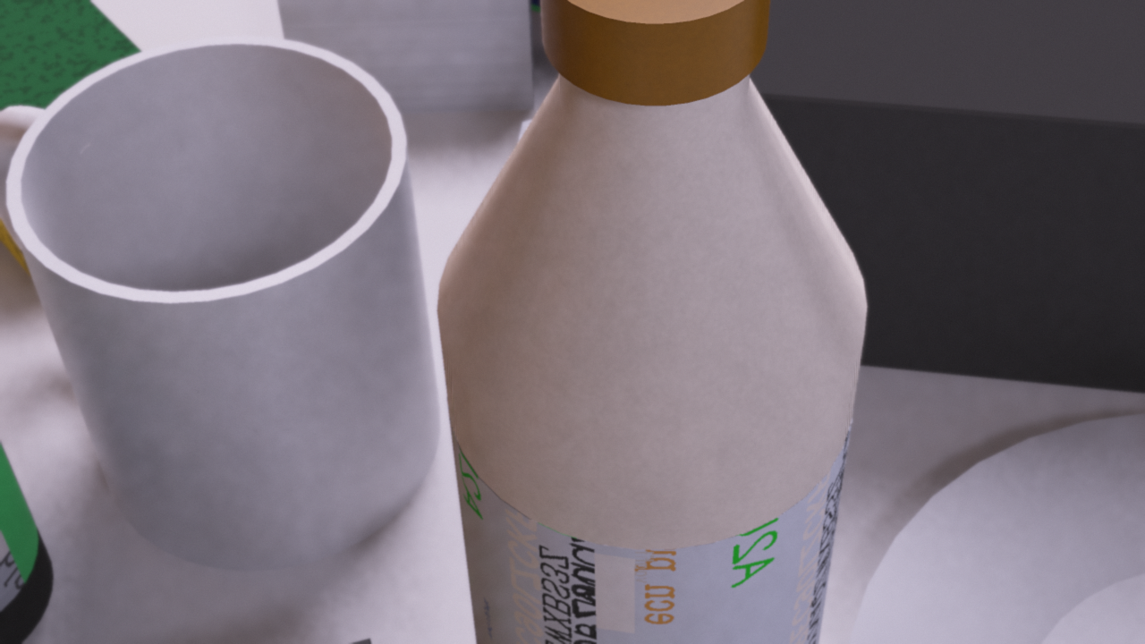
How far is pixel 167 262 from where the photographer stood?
0.44 meters

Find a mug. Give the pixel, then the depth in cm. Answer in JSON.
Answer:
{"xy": [258, 368], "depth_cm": 35.8}

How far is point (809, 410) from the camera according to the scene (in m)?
0.25

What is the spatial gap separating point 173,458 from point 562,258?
0.564ft

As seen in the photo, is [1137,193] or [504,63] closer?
[1137,193]

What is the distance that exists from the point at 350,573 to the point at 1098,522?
6.92 inches

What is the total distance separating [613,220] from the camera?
231 mm

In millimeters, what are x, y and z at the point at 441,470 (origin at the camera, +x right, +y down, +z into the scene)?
(-33, 37, 428)

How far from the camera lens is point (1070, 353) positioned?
1.418 feet

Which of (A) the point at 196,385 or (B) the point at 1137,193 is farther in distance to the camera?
(B) the point at 1137,193

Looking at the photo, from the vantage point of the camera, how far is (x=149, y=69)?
39.6 centimetres

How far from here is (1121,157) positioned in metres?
0.38

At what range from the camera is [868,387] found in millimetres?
443

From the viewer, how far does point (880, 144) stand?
0.39m

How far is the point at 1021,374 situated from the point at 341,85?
187 mm

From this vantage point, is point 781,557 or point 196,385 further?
point 196,385

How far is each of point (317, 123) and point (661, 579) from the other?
0.18m

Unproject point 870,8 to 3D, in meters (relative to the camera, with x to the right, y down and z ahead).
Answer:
(0.071, -0.074, 0.408)
